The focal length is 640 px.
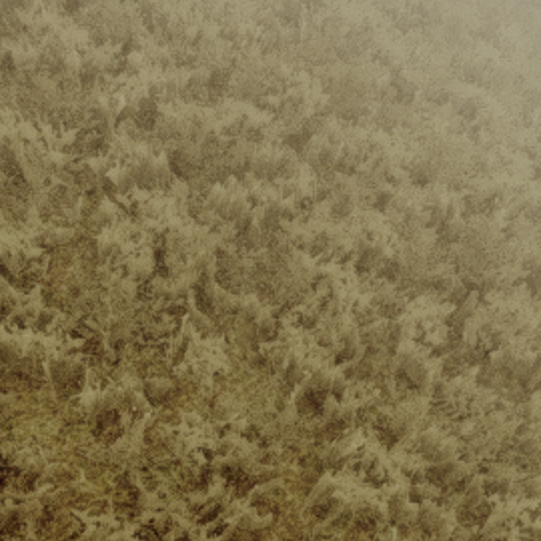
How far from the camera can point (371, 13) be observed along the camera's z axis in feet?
25.1

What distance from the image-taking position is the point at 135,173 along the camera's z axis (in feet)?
18.0

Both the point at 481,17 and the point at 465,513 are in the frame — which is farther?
the point at 481,17

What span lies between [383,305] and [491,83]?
411 centimetres

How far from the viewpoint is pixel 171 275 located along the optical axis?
480 cm

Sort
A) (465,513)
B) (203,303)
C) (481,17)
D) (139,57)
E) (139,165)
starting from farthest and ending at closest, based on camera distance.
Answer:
(481,17) → (139,57) → (139,165) → (203,303) → (465,513)

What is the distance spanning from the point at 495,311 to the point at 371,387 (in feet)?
4.45

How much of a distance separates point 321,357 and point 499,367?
1902 mm

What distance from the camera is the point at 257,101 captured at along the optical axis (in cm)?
673

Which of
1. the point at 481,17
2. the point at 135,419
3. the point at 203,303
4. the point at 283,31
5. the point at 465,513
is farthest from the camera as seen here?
the point at 481,17

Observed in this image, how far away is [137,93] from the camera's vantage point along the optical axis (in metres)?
5.89

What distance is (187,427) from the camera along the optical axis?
3.98 m

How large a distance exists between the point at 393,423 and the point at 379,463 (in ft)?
1.67

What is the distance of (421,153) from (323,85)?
4.04 ft

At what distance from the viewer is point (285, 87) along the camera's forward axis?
22.7 feet

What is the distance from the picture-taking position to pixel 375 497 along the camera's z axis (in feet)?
12.6

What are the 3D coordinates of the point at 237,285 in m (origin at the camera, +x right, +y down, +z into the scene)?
(-0.22, 0.12, 5.19)

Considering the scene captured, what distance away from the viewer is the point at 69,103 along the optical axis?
17.9 feet

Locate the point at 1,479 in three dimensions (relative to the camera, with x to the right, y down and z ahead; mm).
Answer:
(-1442, 1171, 3947)

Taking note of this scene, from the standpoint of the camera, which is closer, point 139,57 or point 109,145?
point 109,145

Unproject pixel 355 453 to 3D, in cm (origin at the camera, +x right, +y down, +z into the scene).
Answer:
(58, 121, 417)

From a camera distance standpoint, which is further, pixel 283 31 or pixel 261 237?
pixel 283 31

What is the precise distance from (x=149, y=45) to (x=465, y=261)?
3.54 m
